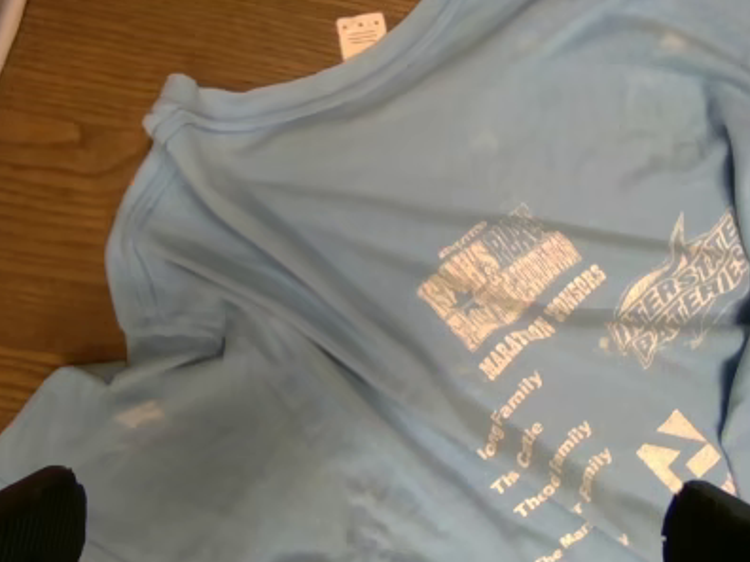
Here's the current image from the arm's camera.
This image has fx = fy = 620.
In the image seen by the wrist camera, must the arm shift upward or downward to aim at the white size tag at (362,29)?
Up
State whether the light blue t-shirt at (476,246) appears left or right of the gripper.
Right
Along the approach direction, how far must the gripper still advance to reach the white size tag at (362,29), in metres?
0.291 m
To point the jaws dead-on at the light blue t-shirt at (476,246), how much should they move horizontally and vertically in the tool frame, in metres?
Right: 0.054 m and down: 0.060 m
